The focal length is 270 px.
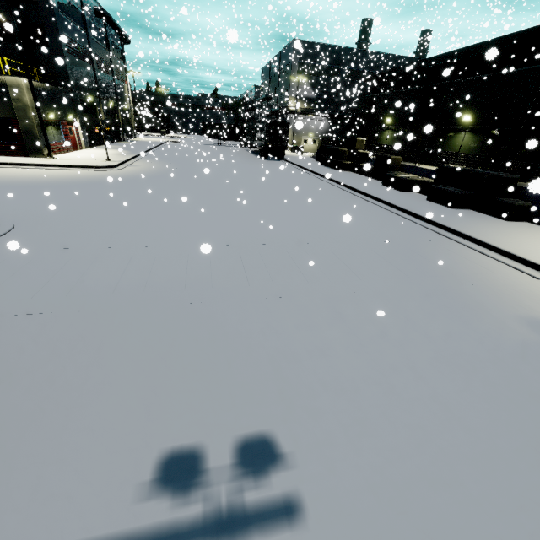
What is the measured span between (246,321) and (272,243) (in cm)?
402

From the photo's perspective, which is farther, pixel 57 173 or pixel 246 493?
pixel 57 173

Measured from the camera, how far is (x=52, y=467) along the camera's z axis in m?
2.73

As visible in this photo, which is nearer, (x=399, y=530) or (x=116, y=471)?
(x=399, y=530)

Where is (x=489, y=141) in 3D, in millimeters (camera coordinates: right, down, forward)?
(10456, -6121, 12844)

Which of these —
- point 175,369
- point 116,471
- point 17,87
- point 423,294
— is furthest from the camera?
point 17,87

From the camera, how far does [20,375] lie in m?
3.63

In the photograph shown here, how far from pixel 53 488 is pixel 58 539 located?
18.1 inches

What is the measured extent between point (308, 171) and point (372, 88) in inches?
955

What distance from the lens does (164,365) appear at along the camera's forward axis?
3.95m

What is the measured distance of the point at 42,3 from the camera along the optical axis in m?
21.7

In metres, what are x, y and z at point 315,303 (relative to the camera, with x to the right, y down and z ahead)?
(0.97, 0.70, 5.68)

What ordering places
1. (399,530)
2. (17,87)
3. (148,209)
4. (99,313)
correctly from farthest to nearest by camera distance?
(17,87) > (148,209) > (99,313) > (399,530)

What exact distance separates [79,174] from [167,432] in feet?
61.3

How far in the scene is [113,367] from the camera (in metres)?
3.85

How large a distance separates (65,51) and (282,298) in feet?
106

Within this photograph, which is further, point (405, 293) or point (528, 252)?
point (528, 252)

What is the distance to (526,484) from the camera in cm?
287

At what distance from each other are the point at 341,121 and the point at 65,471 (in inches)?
2102

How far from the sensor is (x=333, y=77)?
4303 centimetres

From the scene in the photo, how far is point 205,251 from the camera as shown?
2.43 metres

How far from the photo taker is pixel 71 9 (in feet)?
84.7

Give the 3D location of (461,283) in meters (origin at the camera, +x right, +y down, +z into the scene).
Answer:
(4.97, 0.34, 6.99)
